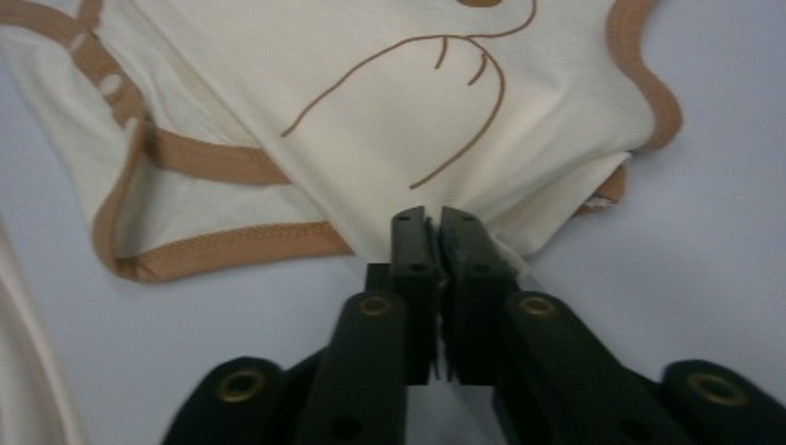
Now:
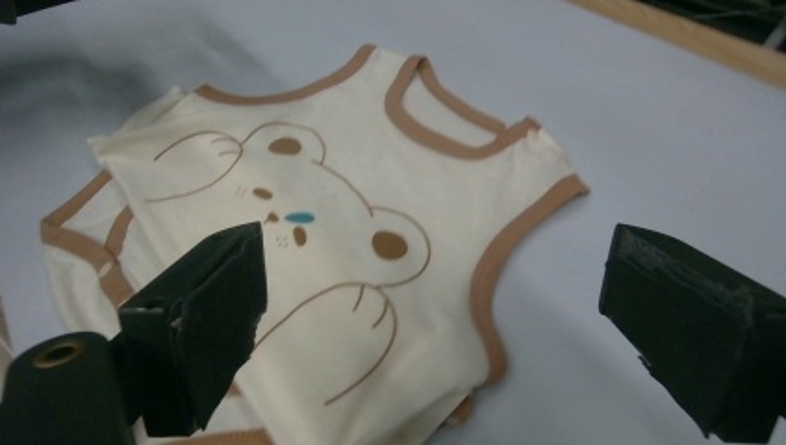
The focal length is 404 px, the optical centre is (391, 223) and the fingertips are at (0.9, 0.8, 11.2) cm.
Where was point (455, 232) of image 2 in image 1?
out of view
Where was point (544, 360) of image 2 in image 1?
[731, 117]
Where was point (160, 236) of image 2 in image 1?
[156, 3]
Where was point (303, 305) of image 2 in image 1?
[362, 65]
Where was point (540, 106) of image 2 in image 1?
out of view
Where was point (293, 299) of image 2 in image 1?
[347, 59]
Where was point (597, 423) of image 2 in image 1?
out of view
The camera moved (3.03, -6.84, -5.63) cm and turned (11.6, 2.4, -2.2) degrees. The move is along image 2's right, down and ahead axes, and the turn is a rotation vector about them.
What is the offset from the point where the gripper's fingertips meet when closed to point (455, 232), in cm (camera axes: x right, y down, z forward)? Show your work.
Match in image 1: out of view, so can't triangulate
Depth by eye ≈ 23.1 cm
Right of the camera = (x − centre x) × depth ÷ focal length = (455 − 391) × 23.1 ÷ 404 = 3.7 cm
Down from the camera = (y − centre y) × depth ÷ focal length = (232 − 223) × 23.1 ÷ 404 = 0.5 cm
From the fingertips = (right, down, depth) − fingertips = (3.7, 0.5, 23.1) − (0.9, 0.8, 11.2) = (2.8, -0.3, 11.9) cm
Between the fingers? no
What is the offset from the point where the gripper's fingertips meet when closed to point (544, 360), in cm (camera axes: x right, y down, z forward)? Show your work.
Match in image 1: (731, 117)
Lens distortion: small
Corrected for the turn = (731, 117) rotated by (-11.6, -2.4, 2.2) degrees = (696, 215)
Parallax in x = 696 − 544 = 152 px
Pixels from centre = 696 − 391 = 305 px
Depth = (focal length × move right − pixels from centre × move ahead) ÷ parallax = (404 × 3.03 − 305 × (-5.63)) ÷ 152 = (1224.12 − (-1717.15)) ÷ 152 = 2941.27 ÷ 152 = 19.4 cm
Right of the camera = (x − centre x) × depth ÷ focal length = (544 − 391) × 19.4 ÷ 404 = 7.3 cm
Down from the camera = (y − centre y) × depth ÷ focal length = (360 − 223) × 19.4 ÷ 404 = 6.6 cm
From the fingertips = (right, down, depth) − fingertips = (7.3, 6.6, 19.4) − (0.9, 0.8, 11.2) = (6.4, 5.8, 8.2) cm
Between the fingers? no
